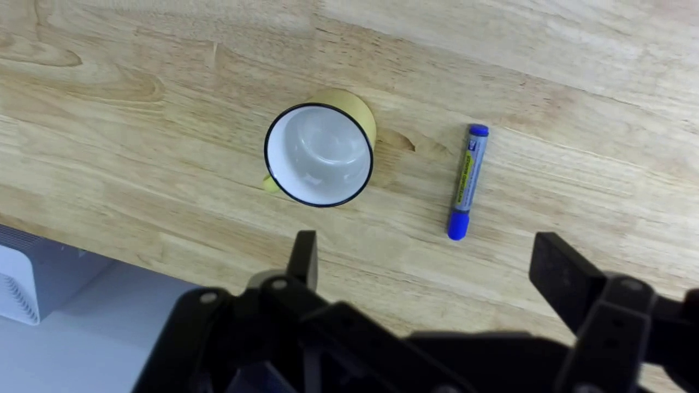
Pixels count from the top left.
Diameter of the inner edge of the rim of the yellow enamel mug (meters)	0.088
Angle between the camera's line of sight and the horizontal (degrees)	62
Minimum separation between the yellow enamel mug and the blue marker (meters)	0.088
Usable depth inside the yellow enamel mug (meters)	0.081
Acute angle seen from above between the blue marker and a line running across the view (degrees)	87
